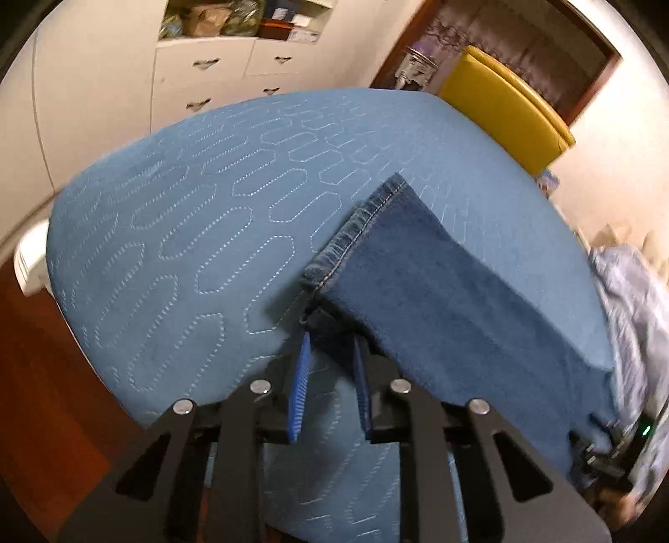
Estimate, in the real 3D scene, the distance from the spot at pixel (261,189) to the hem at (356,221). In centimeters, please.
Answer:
7.1cm
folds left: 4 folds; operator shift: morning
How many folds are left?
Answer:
There are 4 folds left.
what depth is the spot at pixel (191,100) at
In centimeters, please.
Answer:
80.8cm
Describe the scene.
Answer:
A two-jawed black gripper reaches toward a denim garment lying on a blue quilted surface that looks like a bed. Behind it are white cabinets with drawers, a yellow cushioned piece and a dark wooden frame. A second gripper is partly visible at the right, near some rumpled pale fabric.
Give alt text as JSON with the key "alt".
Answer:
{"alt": "A black gripper reaching toward a denim garment on a blue quilted surface, with white drawers behind"}
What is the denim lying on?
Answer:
A blue quilted surface
